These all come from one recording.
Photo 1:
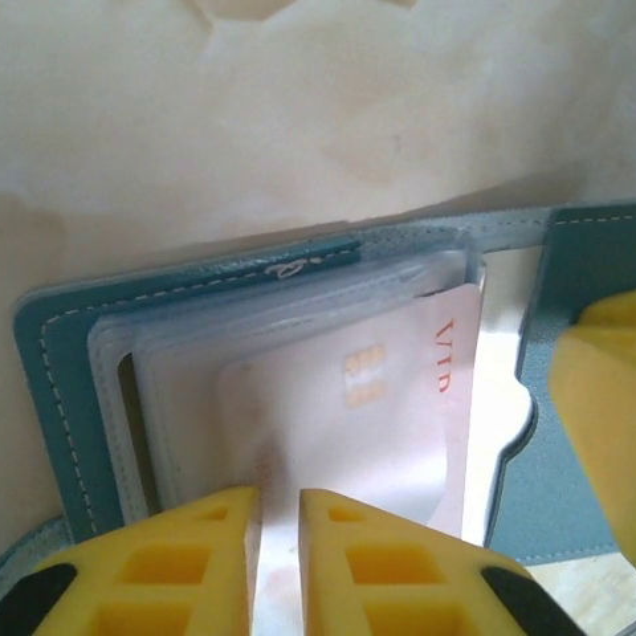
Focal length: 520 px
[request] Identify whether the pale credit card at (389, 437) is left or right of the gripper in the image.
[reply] Right.
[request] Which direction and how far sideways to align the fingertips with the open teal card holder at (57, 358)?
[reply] 3.3 cm to the left.
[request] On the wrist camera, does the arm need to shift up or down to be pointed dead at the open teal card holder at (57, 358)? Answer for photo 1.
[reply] Up.
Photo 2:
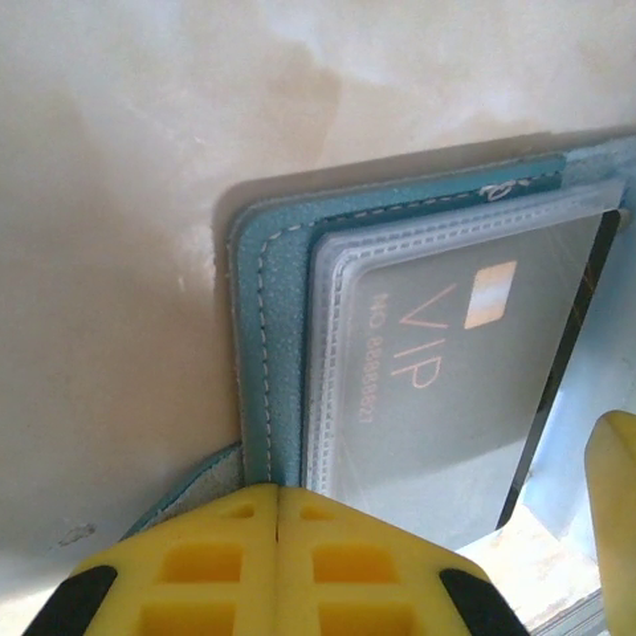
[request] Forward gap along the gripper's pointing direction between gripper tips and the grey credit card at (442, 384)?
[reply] Roughly 0.8 cm.
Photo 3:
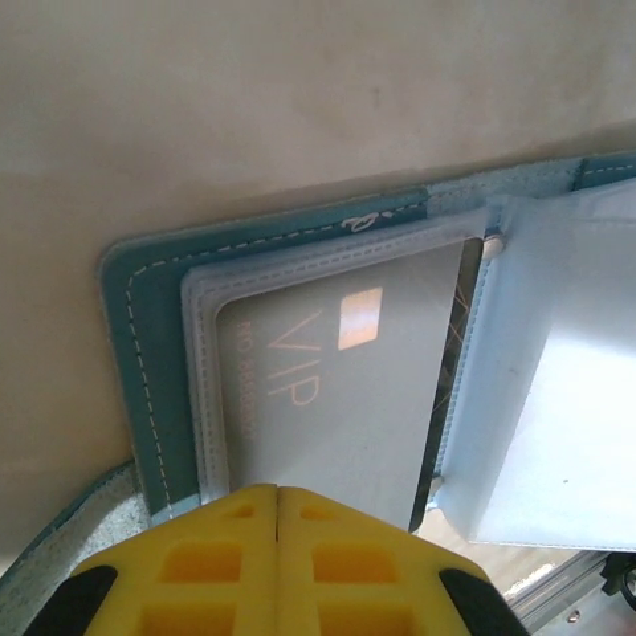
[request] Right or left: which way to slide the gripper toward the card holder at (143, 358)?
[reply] Left.
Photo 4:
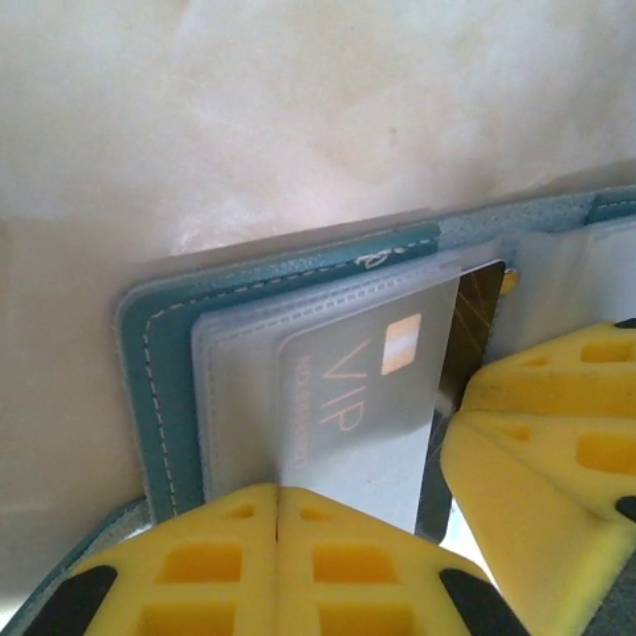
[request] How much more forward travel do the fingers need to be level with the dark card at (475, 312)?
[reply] Roughly 2.7 cm.
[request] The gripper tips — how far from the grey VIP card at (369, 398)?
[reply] Roughly 2.7 cm.
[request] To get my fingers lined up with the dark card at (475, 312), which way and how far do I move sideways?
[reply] 4.0 cm to the right.
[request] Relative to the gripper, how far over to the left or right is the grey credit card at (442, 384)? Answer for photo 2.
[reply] 2.8 cm to the right.
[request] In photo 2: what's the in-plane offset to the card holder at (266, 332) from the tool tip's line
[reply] 0.2 cm to the left; 3.9 cm up.
